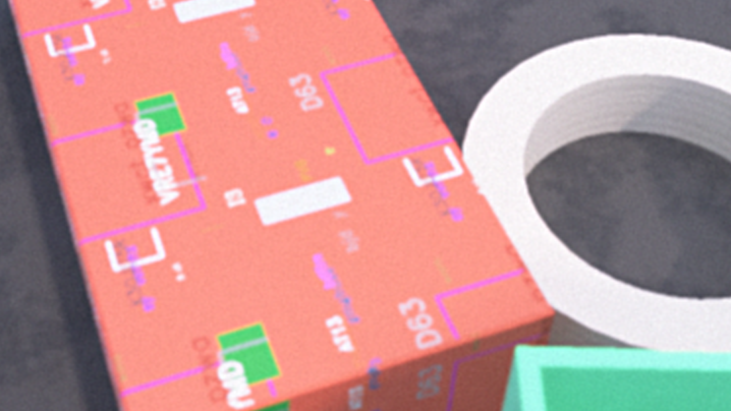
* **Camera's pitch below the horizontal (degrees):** 51 deg
